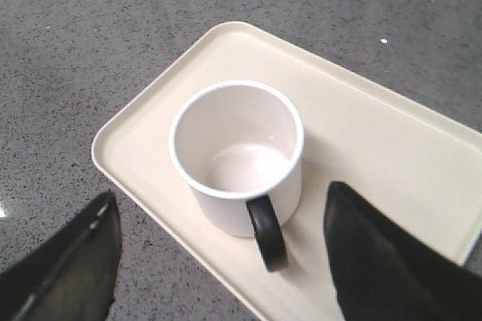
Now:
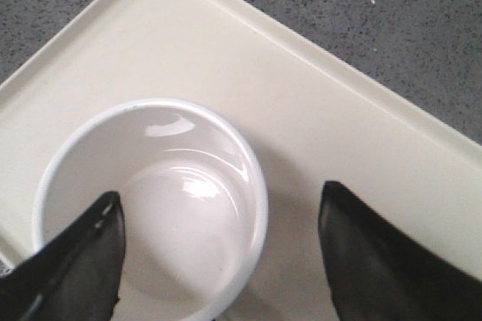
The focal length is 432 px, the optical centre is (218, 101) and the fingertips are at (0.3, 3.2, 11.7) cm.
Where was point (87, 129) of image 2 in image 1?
[191, 105]
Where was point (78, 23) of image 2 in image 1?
[180, 62]
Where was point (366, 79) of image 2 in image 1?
[380, 88]
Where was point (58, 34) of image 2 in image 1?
[168, 69]
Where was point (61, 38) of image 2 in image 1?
[170, 71]
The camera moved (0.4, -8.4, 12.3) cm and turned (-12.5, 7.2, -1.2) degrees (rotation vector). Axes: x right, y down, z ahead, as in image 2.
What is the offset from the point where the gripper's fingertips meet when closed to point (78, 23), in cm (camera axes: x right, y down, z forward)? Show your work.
In image 1: (180, 62)
Lens distortion: small
Corrected for the turn = (180, 62) rotated by (12.5, -7.2, 1.2) degrees = (123, -40)
Shift in y = -40 - 23 = -63 px
Pixels from centre = -40 - 101 = -141 px
Depth = (focal length * move down - pixels from centre * move ahead) / shift = (432 * (-8.4) - (-141) * 12.3) / (-63) = (-3628.8 - (-1734.3)) / (-63) = -1894.5 / (-63) = 30.1 cm
Right of the camera = (x - centre x) * depth / focal length = (78 - 218) * 30.1 / 432 = -9.8 cm
Down from the camera = (y - centre y) * depth / focal length = (23 - 101) * 30.1 / 432 = -5.4 cm
From the fingertips = (right, down, depth) - fingertips = (-9.8, -5.4, 30.1) - (0.3, 3.2, 11.7) = (-10.1, -8.6, 18.4) cm
Between the fingers? no
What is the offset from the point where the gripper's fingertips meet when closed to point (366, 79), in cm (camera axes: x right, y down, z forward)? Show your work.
In image 1: (380, 88)
Lens distortion: small
Corrected for the turn = (380, 88) rotated by (12.5, -7.2, 1.2) degrees = (325, -3)
Shift in y = -3 - 79 = -82 px
Pixels from centre = -3 - 101 = -104 px
Depth = (focal length * move down - pixels from centre * move ahead) / shift = (432 * (-8.4) - (-104) * 12.3) / (-82) = (-3628.8 - (-1279.2)) / (-82) = -2349.6 / (-82) = 28.7 cm
Right of the camera = (x - centre x) * depth / focal length = (366 - 218) * 28.7 / 432 = 9.8 cm
Down from the camera = (y - centre y) * depth / focal length = (79 - 101) * 28.7 / 432 = -1.5 cm
From the fingertips = (right, down, depth) - fingertips = (9.8, -1.5, 28.7) - (0.3, 3.2, 11.7) = (9.5, -4.7, 17.0) cm
Between the fingers? no
